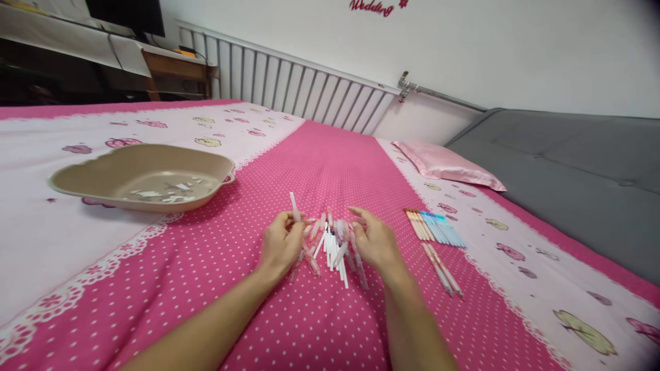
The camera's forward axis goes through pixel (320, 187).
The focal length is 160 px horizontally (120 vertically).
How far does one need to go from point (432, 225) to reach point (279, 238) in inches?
18.84

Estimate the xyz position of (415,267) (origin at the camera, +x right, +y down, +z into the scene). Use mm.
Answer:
(197, 221, 338)

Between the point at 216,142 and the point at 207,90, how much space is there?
141.1 cm

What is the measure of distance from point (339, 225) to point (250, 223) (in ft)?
0.634

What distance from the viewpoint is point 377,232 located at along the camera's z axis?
228 millimetres

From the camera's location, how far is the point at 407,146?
1.319m

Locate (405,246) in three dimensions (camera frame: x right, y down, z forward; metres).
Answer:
(0.201, 0.186, 0.388)

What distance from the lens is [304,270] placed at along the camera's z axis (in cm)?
27.5

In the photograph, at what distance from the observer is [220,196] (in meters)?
0.367

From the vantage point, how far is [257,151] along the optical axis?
0.626 meters

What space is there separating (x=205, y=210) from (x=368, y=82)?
1663 millimetres

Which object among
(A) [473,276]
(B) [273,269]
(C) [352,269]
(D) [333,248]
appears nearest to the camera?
(B) [273,269]

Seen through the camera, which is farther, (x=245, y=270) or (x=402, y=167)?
(x=402, y=167)

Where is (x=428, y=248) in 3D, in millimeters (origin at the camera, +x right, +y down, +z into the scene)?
(260, 196, 396)

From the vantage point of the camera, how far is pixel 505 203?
0.856 metres

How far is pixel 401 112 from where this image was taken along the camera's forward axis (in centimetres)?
149.3

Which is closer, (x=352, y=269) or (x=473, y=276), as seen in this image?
(x=352, y=269)

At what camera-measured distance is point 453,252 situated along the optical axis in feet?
1.368

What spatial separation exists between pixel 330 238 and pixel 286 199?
17.1 cm

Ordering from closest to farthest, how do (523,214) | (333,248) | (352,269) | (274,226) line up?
(274,226) → (352,269) → (333,248) → (523,214)

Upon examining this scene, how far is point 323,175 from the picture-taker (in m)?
0.602

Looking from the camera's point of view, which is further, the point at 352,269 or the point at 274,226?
the point at 352,269

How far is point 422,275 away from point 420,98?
175.0 cm
